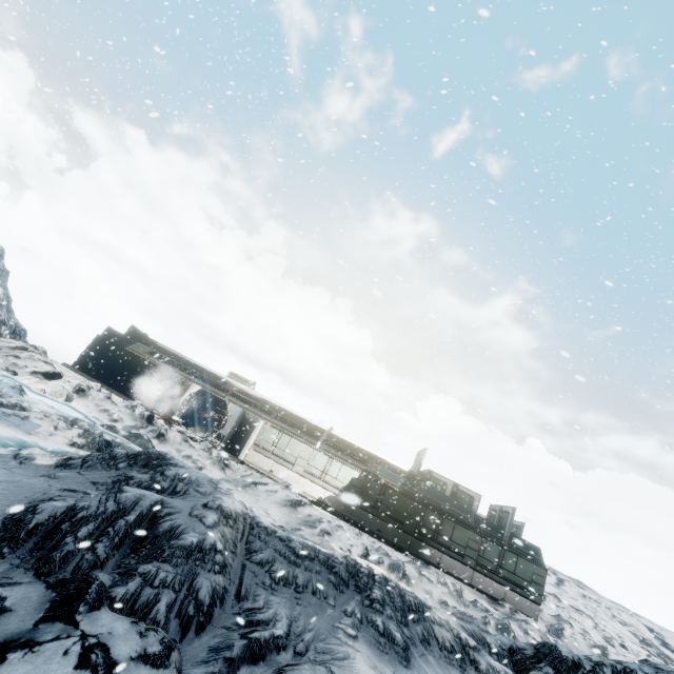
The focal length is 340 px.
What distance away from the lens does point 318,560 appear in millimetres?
5844

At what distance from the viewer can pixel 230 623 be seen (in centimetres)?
415

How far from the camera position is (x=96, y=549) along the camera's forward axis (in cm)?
415

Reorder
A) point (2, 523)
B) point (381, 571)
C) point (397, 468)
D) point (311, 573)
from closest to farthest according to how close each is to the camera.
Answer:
point (2, 523) → point (311, 573) → point (381, 571) → point (397, 468)

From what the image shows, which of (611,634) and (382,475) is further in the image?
(611,634)

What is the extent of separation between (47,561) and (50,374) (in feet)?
59.0

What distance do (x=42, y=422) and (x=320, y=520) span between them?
36.4 ft

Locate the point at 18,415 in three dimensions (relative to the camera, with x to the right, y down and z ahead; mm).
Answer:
(-8973, 2210, 9492)

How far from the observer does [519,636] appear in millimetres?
14266

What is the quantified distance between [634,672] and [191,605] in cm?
1048

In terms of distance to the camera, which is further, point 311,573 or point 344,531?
point 344,531

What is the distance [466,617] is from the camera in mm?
8383

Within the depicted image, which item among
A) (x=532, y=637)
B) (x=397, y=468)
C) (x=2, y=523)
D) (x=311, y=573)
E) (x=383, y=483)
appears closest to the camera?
(x=2, y=523)

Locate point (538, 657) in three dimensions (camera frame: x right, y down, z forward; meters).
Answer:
(5.16, 8.20, 8.62)

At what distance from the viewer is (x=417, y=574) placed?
15148 millimetres

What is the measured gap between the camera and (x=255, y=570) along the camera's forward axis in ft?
16.9

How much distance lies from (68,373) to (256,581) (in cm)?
2145

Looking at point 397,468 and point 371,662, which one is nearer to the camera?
point 371,662

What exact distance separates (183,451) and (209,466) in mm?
1466

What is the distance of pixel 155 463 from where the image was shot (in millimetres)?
6945

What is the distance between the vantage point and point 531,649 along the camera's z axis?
29.9 ft

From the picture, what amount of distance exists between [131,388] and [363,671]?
23.8m

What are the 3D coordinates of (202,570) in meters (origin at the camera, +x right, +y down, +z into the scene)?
(-1.80, 3.13, 4.52)
